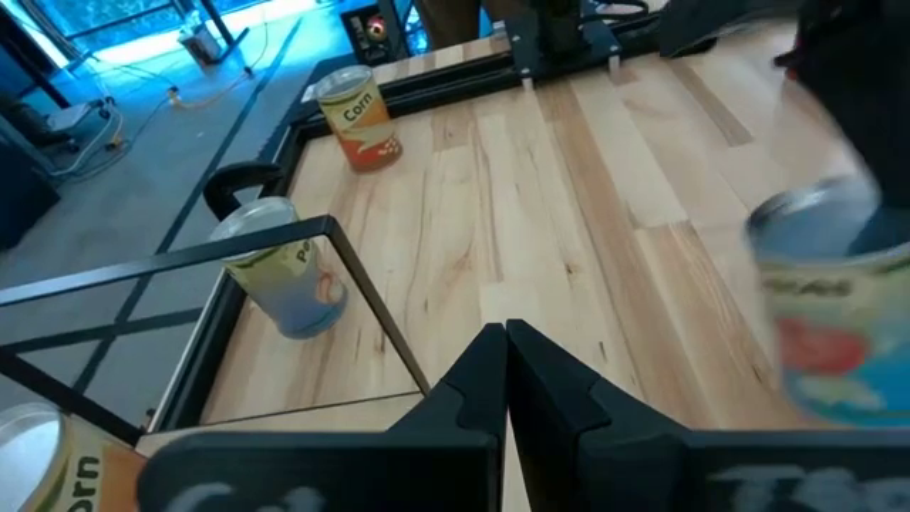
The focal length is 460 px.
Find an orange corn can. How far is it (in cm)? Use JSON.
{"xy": [349, 97], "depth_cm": 47.9}
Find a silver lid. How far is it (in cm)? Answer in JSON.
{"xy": [822, 225], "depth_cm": 20.5}
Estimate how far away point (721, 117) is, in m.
0.45
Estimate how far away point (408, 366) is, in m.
0.24
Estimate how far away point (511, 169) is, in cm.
47.8
